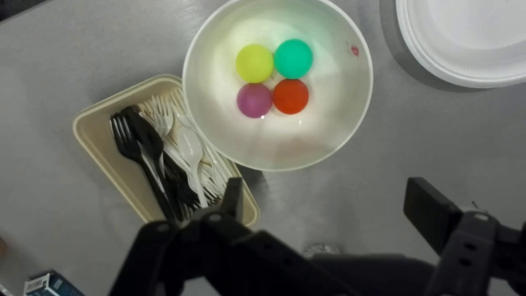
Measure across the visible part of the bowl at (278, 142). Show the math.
Real size ≈ 17.5 cm
Endpoints: (183, 85), (372, 85)
Apparent size = 372 - 183 = 189 px
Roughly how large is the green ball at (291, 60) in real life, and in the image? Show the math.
Real size ≈ 3.9 cm
Endpoints: (279, 73), (307, 45)
Apparent size = sqrt((307 - 279)^2 + (73 - 45)^2) = 40 px
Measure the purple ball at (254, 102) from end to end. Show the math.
Real size ≈ 3.8 cm
Endpoints: (254, 83), (254, 118)
Apparent size = 118 - 83 = 35 px
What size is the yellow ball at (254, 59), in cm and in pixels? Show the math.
Real size ≈ 3.9 cm
Endpoints: (254, 44), (254, 83)
Apparent size = 83 - 44 = 39 px
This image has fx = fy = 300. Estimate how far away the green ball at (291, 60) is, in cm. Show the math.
Distance = focal length * real size / apparent size = 300 * 3.9 / 40 = 29.2 cm
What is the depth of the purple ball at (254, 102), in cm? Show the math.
Distance = focal length * real size / apparent size = 300 * 3.8 / 35 = 32.6 cm
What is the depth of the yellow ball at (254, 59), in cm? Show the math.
Distance = focal length * real size / apparent size = 300 * 3.9 / 39 = 30.0 cm
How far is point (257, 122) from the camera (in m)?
0.351
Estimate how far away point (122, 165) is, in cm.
38.0
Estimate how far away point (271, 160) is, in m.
0.328
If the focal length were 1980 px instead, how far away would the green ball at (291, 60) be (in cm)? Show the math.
Distance = focal length * real size / apparent size = 1980 * 3.9 / 40 = 193.1 cm
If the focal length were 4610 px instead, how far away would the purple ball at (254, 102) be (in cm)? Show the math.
Distance = focal length * real size / apparent size = 4610 * 3.8 / 35 = 500.5 cm
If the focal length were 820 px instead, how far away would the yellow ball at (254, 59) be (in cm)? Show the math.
Distance = focal length * real size / apparent size = 820 * 3.9 / 39 = 82.0 cm
